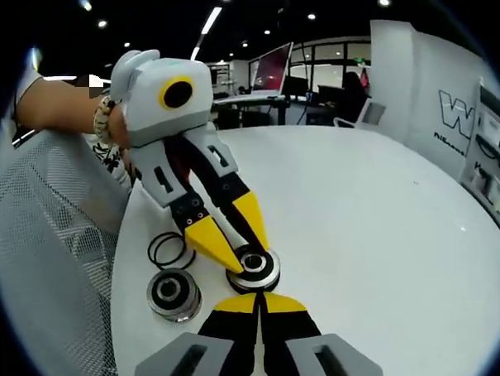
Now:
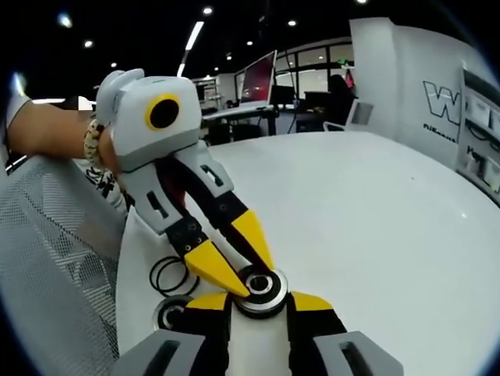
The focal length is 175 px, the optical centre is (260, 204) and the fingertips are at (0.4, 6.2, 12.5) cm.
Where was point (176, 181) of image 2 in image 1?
[183, 159]
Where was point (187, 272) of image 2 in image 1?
[184, 248]
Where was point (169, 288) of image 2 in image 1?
[166, 262]
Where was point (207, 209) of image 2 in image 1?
[211, 187]
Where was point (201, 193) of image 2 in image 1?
[206, 172]
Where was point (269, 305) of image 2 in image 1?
[260, 283]
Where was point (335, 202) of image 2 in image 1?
[336, 196]
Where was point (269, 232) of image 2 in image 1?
[268, 216]
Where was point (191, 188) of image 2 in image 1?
[196, 166]
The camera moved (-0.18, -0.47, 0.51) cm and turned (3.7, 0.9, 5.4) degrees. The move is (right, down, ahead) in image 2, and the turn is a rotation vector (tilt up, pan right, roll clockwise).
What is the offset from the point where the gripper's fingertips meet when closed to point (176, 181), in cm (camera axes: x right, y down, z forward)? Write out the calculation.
In image 1: (183, 159)
Lens distortion: small
Corrected for the turn = (183, 159) rotated by (-3.7, -0.9, -5.4) degrees = (177, 178)
Shift in y = 178 - 181 = -3 px, too small to triangulate
Depth ≈ 13.4 cm
Right of the camera ≈ -7.0 cm
Down from the camera ≈ -1.9 cm
From the fingertips = (right, down, depth) - fingertips = (-7.0, -1.9, 13.4) - (0.4, 6.2, 12.5) = (-7.4, -8.1, 0.9) cm
Between the fingers? no
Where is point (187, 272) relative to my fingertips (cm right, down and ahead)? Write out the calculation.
In image 1: (184, 248)
Lens distortion: too large to triangulate
Depth ≈ 14.7 cm
Right of the camera ≈ -6.9 cm
Down from the camera ≈ 6.5 cm
From the fingertips = (right, down, depth) - fingertips = (-6.9, 6.5, 14.7) - (0.4, 6.2, 12.5) = (-7.3, 0.3, 2.2) cm
Between the fingers? no
